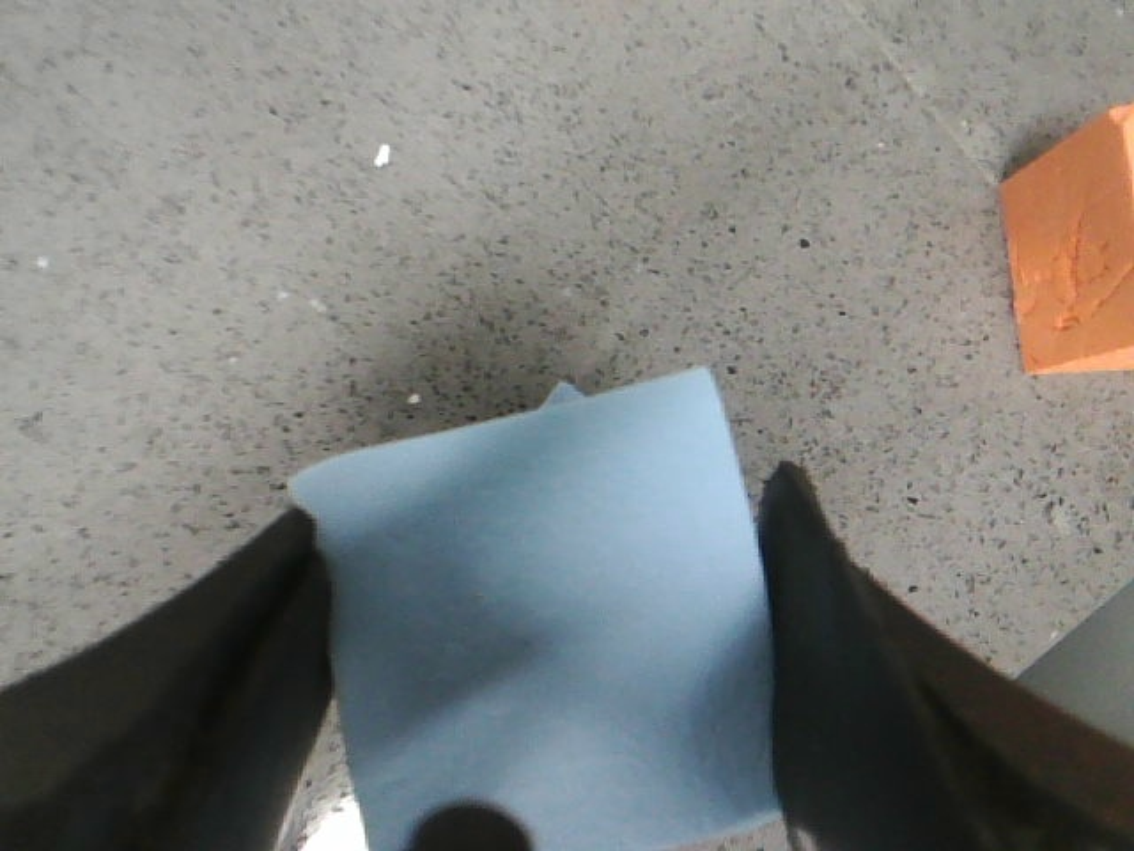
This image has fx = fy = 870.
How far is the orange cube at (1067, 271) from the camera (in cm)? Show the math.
Real size ≈ 6.6 cm
Edge pixels: (1067, 139), (1067, 371)
Apparent size = 371 - 139 = 232 px
Depth = focal length · real size / apparent size = 870 · 6.6 / 232 = 24.8 cm
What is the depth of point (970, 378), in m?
0.273
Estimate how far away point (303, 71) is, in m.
0.278
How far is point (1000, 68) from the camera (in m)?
0.288
